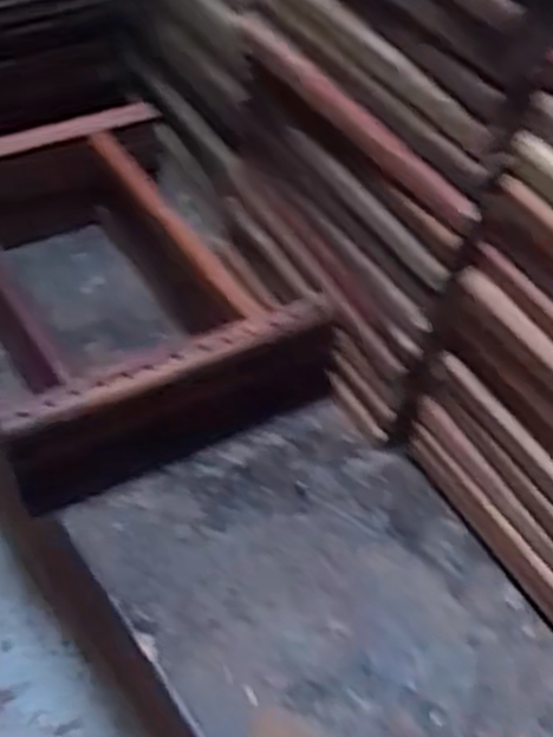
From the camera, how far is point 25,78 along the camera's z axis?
104.3 cm

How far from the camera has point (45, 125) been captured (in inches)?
41.16

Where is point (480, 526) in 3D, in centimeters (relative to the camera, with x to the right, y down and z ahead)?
(19.0, 14.7, 86.7)

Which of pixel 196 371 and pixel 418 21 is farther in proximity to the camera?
pixel 196 371

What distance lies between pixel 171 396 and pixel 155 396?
18 mm

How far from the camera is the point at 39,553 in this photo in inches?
61.21

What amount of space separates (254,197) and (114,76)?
22.3cm

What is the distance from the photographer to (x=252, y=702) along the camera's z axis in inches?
29.27

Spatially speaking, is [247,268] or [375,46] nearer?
[375,46]

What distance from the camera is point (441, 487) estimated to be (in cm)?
89.6

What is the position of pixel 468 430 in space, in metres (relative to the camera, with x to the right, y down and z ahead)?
(0.172, 0.056, 0.841)

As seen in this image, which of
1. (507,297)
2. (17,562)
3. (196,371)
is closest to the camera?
(507,297)

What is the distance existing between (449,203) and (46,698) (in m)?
1.078

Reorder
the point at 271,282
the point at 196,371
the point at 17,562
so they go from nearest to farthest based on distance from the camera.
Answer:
the point at 196,371 → the point at 271,282 → the point at 17,562

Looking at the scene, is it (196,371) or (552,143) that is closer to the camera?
(552,143)

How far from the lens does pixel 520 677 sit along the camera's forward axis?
30.51 inches

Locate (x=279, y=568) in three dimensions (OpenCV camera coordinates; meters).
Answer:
(0.003, 0.179, 0.831)

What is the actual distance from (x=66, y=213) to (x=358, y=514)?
0.486 meters

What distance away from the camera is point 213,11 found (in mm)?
984

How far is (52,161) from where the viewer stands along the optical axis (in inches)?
41.55

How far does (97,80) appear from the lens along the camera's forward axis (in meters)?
1.097

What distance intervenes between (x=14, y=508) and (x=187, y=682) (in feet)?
3.053

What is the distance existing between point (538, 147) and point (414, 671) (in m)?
0.424
